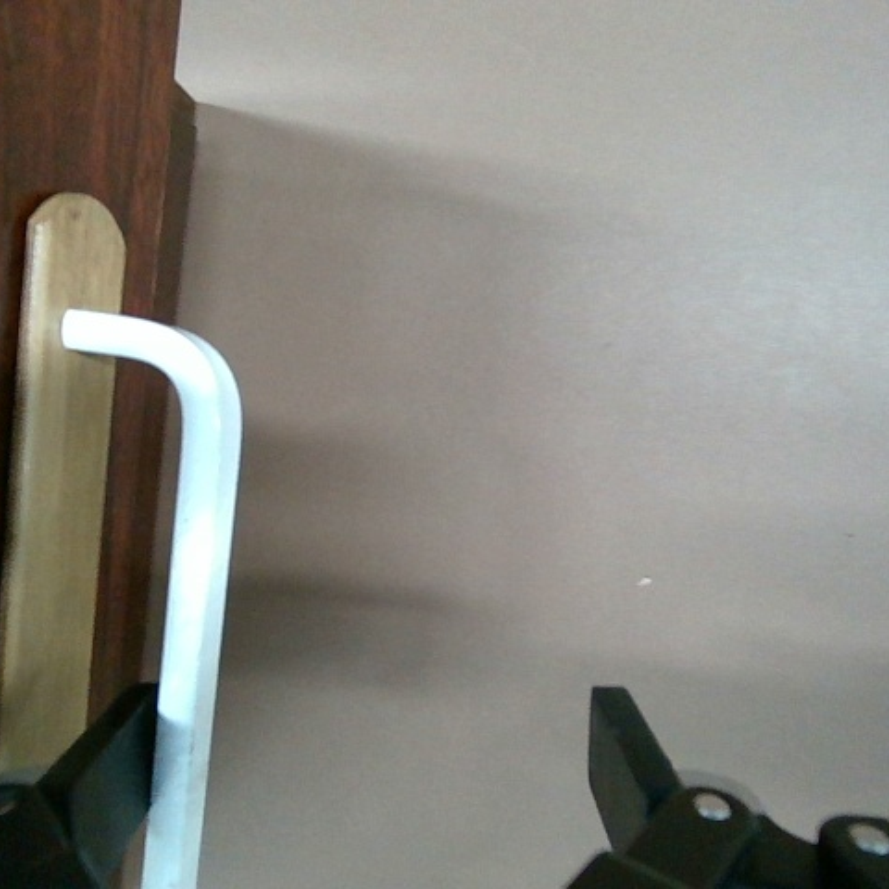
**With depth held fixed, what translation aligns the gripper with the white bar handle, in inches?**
left 1.2 inches, up 3.1 inches

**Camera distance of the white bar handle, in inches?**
around 5.2 inches

